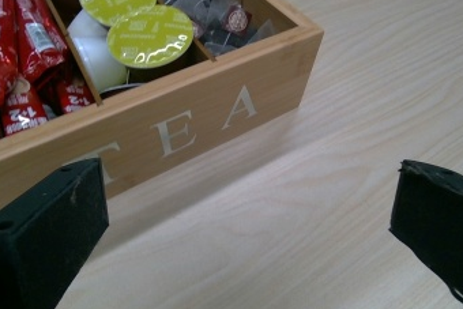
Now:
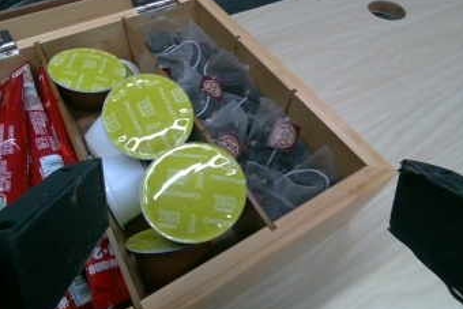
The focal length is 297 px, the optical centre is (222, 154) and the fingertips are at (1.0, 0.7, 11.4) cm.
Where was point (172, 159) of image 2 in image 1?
[134, 16]
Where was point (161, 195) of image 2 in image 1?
[123, 37]
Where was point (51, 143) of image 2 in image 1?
[34, 16]
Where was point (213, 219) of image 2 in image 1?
[164, 51]
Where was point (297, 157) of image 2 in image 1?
[248, 39]
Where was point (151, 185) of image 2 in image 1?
[116, 33]
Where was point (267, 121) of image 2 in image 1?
[222, 9]
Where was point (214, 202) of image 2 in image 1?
[166, 40]
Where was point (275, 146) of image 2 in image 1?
[229, 29]
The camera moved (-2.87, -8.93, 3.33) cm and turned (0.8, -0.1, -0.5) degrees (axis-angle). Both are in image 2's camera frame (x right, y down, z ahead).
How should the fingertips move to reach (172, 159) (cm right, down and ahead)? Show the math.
Match in image 1: (134, 16)
Lens distortion: small
With the camera's turn undone = (134, 16) rotated by (-0.8, 0.1, 0.5) degrees = (136, 20)
Parallax in y = 20 - 159 = -139 px
Pixels from centre = 20 - 154 = -134 px
Depth = (focal length * move down - pixels from centre * move ahead) / parallax = (297 * (-8.93) - (-134) * 3.33) / (-139) = (-2652.21 - (-446.22)) / (-139) = -2205.99 / (-139) = 15.9 cm
Right of the camera = (x - centre x) * depth / focal length = (172 - 222) * 15.9 / 297 = -2.7 cm
Down from the camera = (y - centre y) * depth / focal length = (159 - 154) * 15.9 / 297 = 0.3 cm
Offset = (right, down, depth) - fingertips = (-2.7, 0.3, 15.9) - (1.0, 0.7, 11.4) = (-3.7, -0.4, 4.5) cm
Would closing now pinch that exact spot? no
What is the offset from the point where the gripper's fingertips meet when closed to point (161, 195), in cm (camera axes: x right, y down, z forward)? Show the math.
Match in image 1: (123, 37)
Lens distortion: small
With the camera's turn undone = (123, 37) rotated by (-0.8, 0.1, 0.5) degrees = (125, 41)
Parallax in y = 41 - 195 = -154 px
Pixels from centre = 41 - 154 = -113 px
Depth = (focal length * move down - pixels from centre * move ahead) / parallax = (297 * (-8.93) - (-113) * 3.33) / (-154) = (-2652.21 - (-376.29)) / (-154) = -2275.92 / (-154) = 14.8 cm
Right of the camera = (x - centre x) * depth / focal length = (161 - 222) * 14.8 / 297 = -3.0 cm
Down from the camera = (y - centre y) * depth / focal length = (195 - 154) * 14.8 / 297 = 2.0 cm
Offset = (right, down, depth) - fingertips = (-3.0, 2.0, 14.8) - (1.0, 0.7, 11.4) = (-4.0, 1.3, 3.4) cm
Would closing now pinch that exact spot? no
